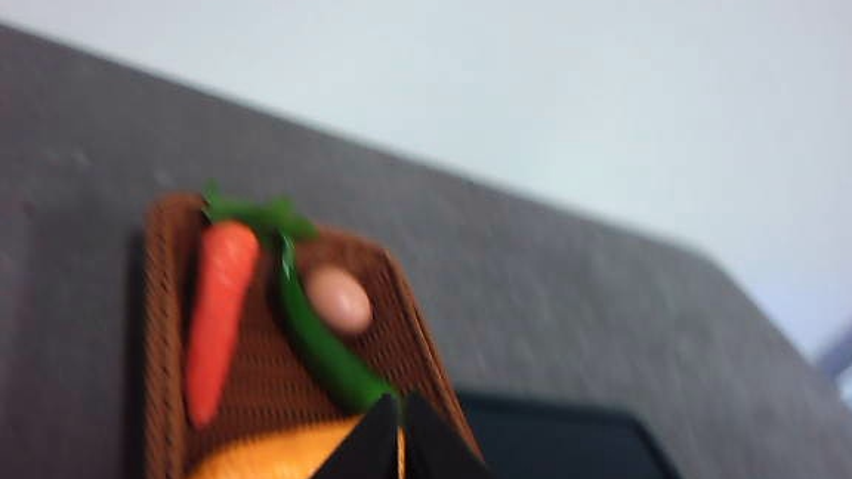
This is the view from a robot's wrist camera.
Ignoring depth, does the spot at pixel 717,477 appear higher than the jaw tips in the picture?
No.
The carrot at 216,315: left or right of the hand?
Left.
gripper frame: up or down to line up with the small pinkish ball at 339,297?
Down.
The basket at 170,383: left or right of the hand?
Left.
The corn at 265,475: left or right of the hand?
Left.
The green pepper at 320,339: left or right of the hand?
Left.
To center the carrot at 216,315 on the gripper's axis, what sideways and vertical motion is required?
11.6 cm left; 11.4 cm down.
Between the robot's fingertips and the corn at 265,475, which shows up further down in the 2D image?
The corn at 265,475.
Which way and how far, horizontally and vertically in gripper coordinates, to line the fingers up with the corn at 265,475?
6.9 cm left; 15.4 cm down.
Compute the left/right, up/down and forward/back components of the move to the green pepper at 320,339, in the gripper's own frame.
5.8 cm left; 15.1 cm down; 31.0 cm forward.
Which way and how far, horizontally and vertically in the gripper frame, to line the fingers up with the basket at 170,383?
11.9 cm left; 11.3 cm down.
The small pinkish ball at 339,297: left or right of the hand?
Left.
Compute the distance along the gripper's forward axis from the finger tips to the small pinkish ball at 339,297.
Roughly 34.8 cm.
